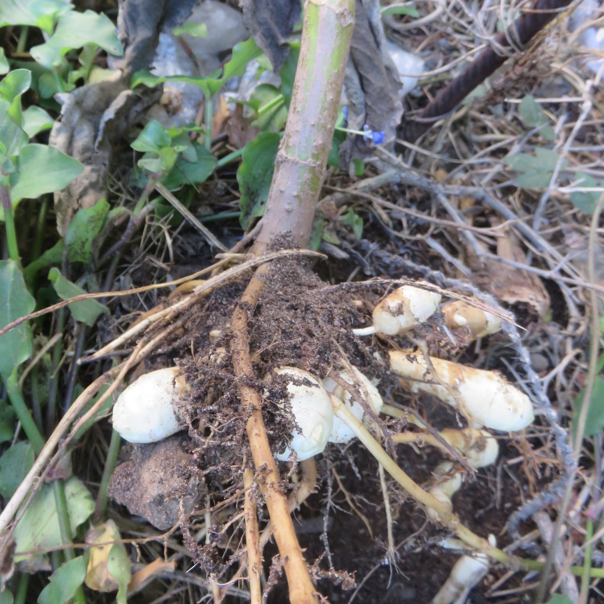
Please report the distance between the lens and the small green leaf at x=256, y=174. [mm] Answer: 337 millimetres
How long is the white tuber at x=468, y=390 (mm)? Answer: 77 millimetres
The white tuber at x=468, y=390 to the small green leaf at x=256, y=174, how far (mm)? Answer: 175 millimetres
